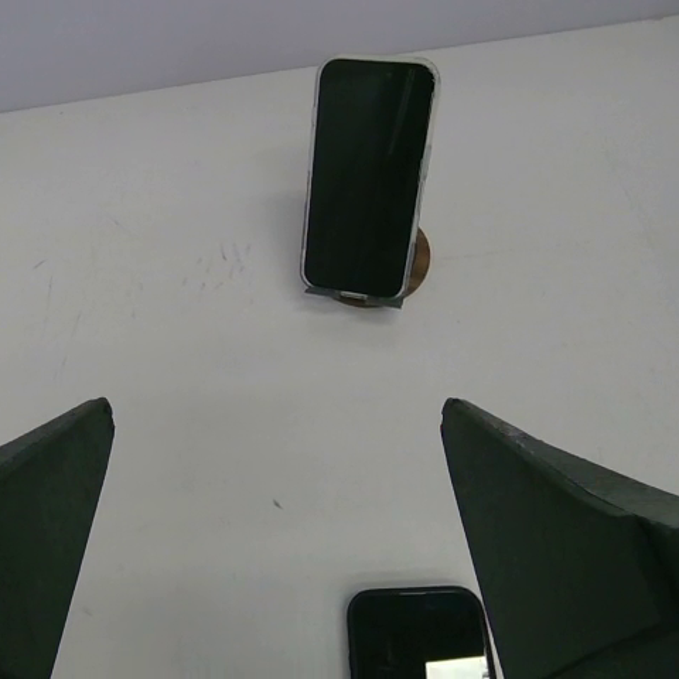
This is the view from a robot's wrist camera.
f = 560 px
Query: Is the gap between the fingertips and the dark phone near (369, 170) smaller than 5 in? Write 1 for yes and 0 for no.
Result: 0
